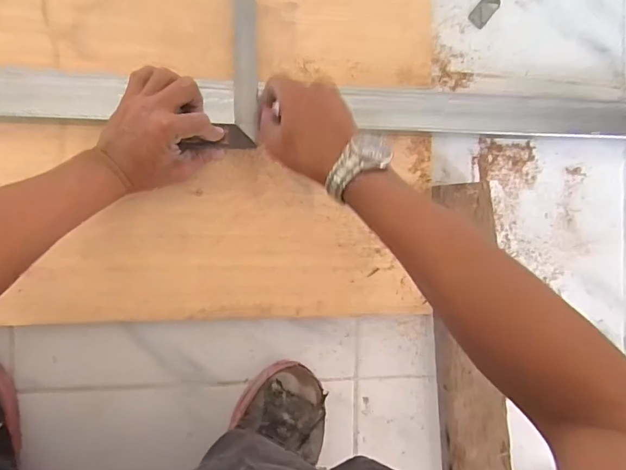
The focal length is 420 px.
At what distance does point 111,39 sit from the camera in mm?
467

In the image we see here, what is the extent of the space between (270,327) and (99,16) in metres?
0.416

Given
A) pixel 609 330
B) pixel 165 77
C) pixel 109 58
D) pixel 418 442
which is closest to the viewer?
pixel 165 77

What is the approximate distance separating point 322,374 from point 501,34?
0.513 m

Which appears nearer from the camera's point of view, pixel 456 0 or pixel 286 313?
pixel 286 313

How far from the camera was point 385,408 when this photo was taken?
55.1 cm

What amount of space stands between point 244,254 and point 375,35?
31.5cm

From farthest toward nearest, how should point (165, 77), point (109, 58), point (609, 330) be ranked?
point (609, 330), point (109, 58), point (165, 77)

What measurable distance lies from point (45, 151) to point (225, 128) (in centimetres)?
20.5

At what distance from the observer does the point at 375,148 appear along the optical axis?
37.4 cm

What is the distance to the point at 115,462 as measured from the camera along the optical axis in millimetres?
474

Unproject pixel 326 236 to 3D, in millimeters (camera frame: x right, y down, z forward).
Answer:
(15, 2, 520)

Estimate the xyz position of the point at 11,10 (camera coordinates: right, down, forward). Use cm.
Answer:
(-33.1, -24.7, 43.9)

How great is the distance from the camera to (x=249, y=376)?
1.685ft

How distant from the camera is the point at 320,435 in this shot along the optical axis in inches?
19.75

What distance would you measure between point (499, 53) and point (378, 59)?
185 mm

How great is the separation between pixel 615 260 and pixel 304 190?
0.454 meters

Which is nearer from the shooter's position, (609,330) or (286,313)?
(286,313)

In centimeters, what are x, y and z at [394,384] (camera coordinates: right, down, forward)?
(10.2, 19.1, 55.3)

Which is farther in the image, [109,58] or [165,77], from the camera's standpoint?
[109,58]

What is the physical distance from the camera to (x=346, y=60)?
52.6cm

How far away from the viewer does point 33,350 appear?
457mm

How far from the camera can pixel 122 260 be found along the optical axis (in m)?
0.452
